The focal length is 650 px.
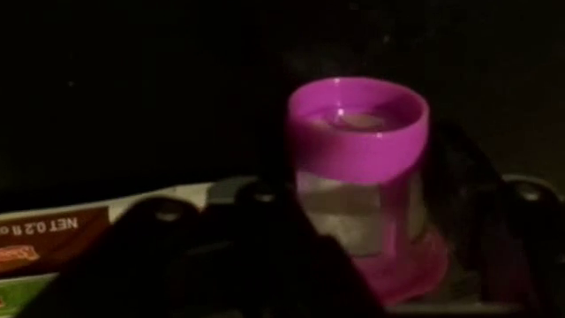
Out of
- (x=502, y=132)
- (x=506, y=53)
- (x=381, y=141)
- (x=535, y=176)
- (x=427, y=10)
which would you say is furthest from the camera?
(x=535, y=176)

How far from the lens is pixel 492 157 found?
23.8cm

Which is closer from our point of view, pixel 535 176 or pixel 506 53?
pixel 506 53

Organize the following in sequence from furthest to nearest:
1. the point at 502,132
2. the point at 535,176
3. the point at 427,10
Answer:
the point at 535,176 → the point at 502,132 → the point at 427,10

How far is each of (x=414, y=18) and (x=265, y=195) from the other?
0.073m

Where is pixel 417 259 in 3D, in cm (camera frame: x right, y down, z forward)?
(3.2, 2.4, 15.9)

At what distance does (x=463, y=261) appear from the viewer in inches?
5.89

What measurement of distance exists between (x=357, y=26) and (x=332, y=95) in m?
0.019

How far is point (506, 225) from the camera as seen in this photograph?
0.408 feet

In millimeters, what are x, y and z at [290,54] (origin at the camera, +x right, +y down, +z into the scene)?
(2, -28, 169)

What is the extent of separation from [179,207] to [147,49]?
5.3cm

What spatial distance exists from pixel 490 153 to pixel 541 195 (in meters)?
0.107

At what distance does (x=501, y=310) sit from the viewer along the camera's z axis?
10.2cm

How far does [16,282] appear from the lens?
0.218 meters

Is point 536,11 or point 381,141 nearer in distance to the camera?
point 381,141

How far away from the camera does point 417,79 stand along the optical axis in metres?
0.192

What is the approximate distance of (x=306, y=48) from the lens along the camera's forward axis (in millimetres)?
169

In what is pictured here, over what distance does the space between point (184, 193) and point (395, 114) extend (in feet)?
0.240

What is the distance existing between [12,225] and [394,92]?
0.394ft

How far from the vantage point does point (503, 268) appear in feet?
0.410

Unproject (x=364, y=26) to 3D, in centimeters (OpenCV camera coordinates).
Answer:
(2.1, -3.5, 16.8)

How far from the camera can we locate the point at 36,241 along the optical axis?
204 mm

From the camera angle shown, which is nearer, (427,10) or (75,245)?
(427,10)
